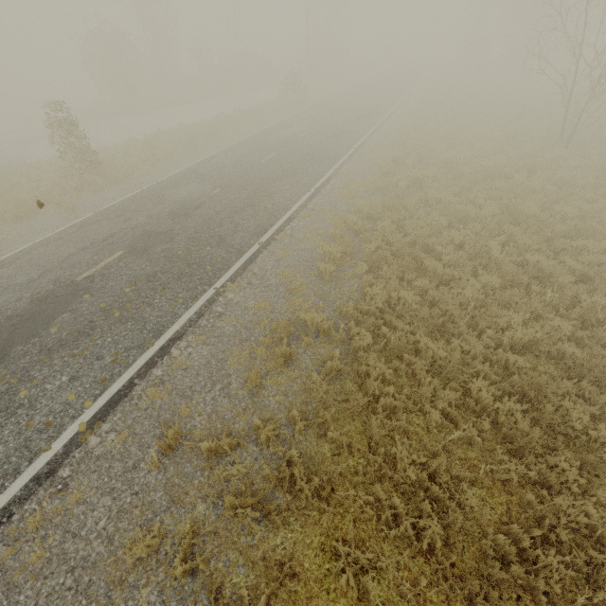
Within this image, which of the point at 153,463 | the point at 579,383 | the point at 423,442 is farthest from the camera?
the point at 579,383

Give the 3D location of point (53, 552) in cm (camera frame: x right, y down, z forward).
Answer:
(-335, 335, 407)

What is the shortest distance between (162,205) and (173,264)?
4349mm

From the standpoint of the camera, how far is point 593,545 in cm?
405

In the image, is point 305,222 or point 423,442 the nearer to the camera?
point 423,442

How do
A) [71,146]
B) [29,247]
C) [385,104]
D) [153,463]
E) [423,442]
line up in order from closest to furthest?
[153,463], [423,442], [29,247], [71,146], [385,104]

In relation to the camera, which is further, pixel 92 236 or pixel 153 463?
pixel 92 236

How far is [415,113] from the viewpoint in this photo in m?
22.6

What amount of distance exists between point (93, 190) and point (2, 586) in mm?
14288

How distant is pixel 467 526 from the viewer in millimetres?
4016

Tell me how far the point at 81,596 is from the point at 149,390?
2.88 meters

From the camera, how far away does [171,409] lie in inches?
219

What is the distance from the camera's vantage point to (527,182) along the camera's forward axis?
11922 mm

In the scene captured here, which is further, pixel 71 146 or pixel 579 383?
pixel 71 146

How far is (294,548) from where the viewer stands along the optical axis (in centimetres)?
405

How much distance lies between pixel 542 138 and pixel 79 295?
21413mm

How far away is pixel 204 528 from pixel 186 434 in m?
1.46

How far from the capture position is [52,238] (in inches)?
405

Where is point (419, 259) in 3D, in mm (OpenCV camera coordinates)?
(3470, -1279, 8992)

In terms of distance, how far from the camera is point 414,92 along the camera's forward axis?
3027cm
